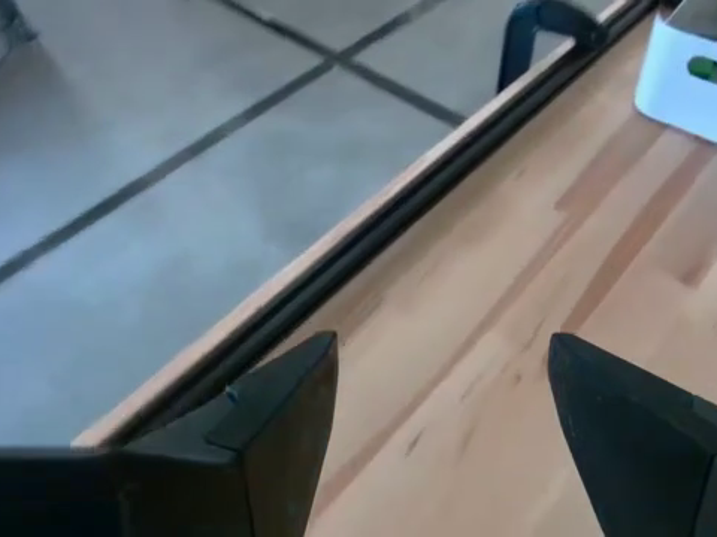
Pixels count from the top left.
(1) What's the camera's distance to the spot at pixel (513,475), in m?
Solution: 0.26 m
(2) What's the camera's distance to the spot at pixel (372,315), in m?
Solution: 0.33 m
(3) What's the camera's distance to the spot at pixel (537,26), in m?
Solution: 0.46 m
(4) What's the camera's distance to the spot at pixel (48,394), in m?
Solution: 1.33 m
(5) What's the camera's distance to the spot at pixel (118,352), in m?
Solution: 1.37 m
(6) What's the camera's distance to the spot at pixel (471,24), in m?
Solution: 2.16 m
